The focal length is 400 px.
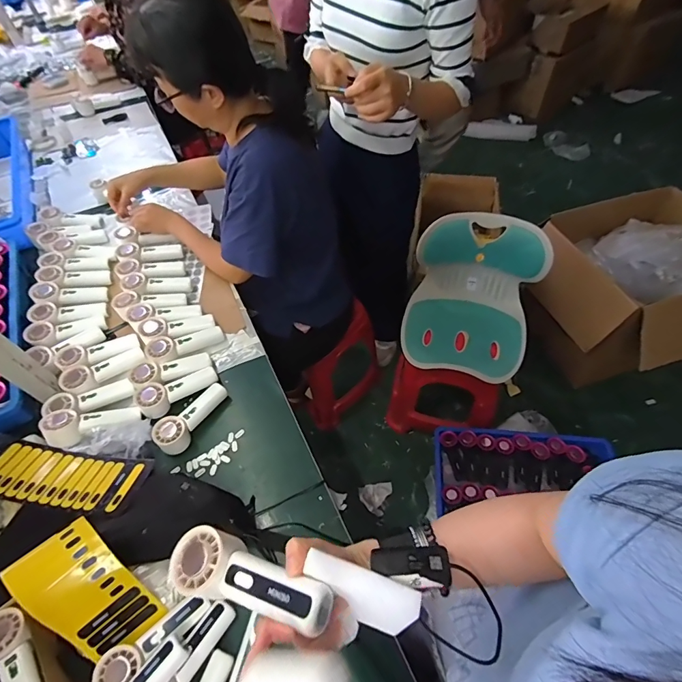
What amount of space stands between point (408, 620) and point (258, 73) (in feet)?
3.011

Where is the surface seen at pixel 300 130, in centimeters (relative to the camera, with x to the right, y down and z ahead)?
(-8.8, -45.6, 87.3)

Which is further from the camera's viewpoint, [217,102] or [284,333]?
[284,333]

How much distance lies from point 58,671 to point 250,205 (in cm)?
78.6

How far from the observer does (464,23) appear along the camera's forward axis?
75.6 centimetres

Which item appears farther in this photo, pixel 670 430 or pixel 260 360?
pixel 670 430

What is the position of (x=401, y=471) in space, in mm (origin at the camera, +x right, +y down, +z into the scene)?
(212, 459, 1415)

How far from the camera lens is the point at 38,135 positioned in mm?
1456

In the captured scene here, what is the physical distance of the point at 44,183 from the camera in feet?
4.165

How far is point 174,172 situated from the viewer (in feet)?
3.698

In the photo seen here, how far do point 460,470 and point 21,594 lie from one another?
108.9 cm

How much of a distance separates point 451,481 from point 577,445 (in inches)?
16.48

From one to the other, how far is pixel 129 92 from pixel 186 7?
1.303 m

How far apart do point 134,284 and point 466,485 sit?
41.91 inches

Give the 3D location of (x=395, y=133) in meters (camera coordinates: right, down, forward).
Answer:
(0.131, -0.497, 0.963)

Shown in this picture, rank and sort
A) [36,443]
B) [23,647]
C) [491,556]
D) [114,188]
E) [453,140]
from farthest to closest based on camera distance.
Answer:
1. [453,140]
2. [114,188]
3. [36,443]
4. [23,647]
5. [491,556]

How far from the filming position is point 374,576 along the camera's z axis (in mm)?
348

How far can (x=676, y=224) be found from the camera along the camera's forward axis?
140.9cm

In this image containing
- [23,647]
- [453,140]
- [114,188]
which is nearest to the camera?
[23,647]

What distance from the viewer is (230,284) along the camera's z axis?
0.997 metres

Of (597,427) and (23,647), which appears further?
(597,427)

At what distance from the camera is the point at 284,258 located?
0.925 m

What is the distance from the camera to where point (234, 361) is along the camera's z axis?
861 millimetres
